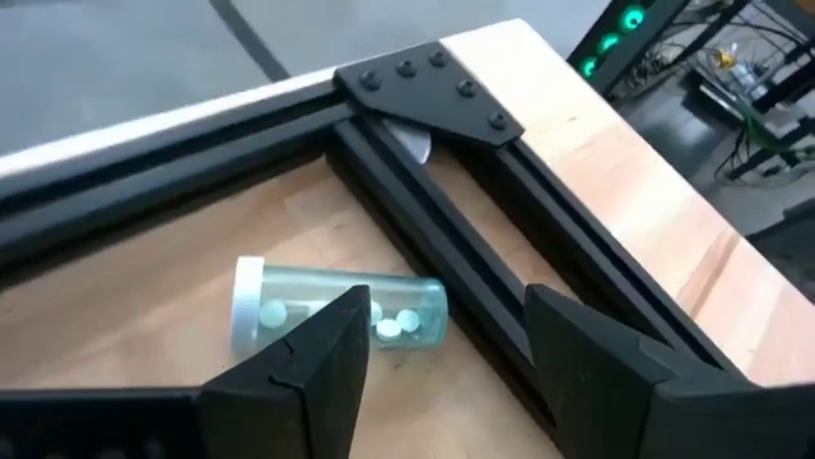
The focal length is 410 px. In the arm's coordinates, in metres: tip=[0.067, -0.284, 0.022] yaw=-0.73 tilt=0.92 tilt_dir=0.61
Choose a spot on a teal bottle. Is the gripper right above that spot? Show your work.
Teal bottle: at (408, 310)
Going straight down, the gripper lands at: (425, 327)
Offset right in the image ≈ -0.005 m
Offset up in the image ≈ 0.005 m
Image right, in the arm's axes = (cos(yaw), sin(yaw)) = (cos(-0.73), sin(-0.73)) = (0.745, -0.667)
Image up, in the arm's axes = (-sin(yaw), cos(yaw)) = (0.667, 0.745)
Move = offset right · image right + offset up · image up = -0.005 · (0.745, -0.667) + 0.005 · (0.667, 0.745) = (0.000, 0.007) m
Target = tip + move = (0.067, -0.284) + (0.000, 0.007) = (0.067, -0.277) m
Distance to move = √(0.000² + 0.007²) = 0.007 m
Lined up (within 0.02 m)? 0.007 < 0.02, so yes
